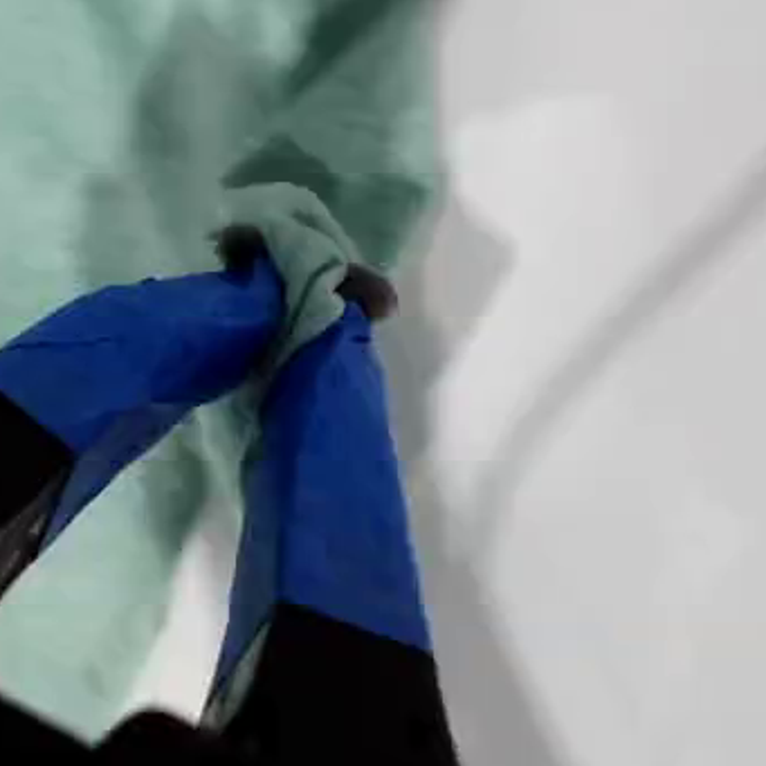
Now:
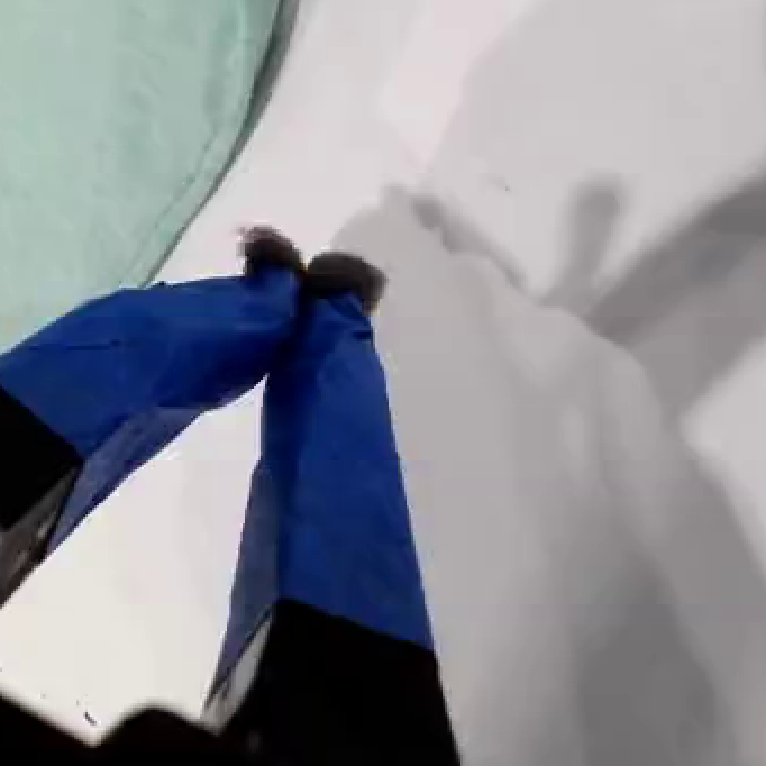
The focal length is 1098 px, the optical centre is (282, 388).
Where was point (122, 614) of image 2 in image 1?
out of view
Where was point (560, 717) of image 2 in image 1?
out of view
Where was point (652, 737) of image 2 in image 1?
out of view
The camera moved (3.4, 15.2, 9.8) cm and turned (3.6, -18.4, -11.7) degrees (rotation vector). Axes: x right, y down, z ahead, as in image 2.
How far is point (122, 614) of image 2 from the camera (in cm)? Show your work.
Match in image 1: out of view, so can't triangulate
Estimated depth ≈ 29.2 cm
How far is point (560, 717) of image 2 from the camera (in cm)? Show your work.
Match in image 1: out of view, so can't triangulate
Estimated depth ≈ 21.2 cm
